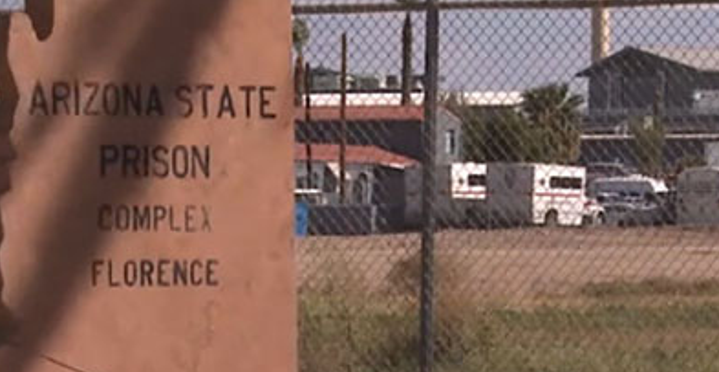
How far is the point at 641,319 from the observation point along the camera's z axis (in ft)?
57.2

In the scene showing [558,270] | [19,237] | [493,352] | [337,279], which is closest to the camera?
[19,237]

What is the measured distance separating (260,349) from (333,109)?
13.3 m

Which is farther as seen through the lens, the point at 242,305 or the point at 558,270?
the point at 558,270

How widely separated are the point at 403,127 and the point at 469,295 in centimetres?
485

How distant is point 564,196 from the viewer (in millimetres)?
19961

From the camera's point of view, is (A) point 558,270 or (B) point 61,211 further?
(A) point 558,270

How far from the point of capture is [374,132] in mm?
18353

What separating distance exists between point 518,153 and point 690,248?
4.19 ft

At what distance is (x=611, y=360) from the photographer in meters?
14.8

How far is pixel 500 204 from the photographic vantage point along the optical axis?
18.1m

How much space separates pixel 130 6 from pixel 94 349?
1317 millimetres

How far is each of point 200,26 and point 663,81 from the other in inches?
271

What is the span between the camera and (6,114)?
9.37 m

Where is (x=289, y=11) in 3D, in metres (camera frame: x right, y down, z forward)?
(-0.28, -0.70, 9.99)

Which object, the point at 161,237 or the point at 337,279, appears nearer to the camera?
the point at 161,237

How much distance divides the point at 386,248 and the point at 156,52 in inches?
316

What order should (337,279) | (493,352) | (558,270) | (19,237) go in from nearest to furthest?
(19,237) < (493,352) < (337,279) < (558,270)

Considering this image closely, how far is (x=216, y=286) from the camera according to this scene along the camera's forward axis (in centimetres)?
972

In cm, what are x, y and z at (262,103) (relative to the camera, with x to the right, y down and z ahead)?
(-39, -33, 991)

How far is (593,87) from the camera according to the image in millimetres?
15780

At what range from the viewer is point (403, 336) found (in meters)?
13.6

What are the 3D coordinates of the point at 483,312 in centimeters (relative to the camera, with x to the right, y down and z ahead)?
(73, 74, 1462)
